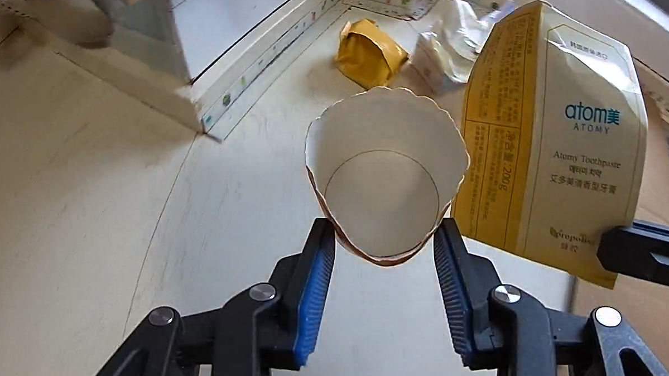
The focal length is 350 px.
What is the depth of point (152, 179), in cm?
22.6
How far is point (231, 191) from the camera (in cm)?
23.4
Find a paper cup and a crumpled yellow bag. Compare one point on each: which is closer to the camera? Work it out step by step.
Paper cup: at (386, 177), depth ~ 12.0 cm
Crumpled yellow bag: at (369, 54), depth ~ 30.2 cm
Depths: 12.0 < 30.2
Closer: paper cup
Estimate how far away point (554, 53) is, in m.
0.121
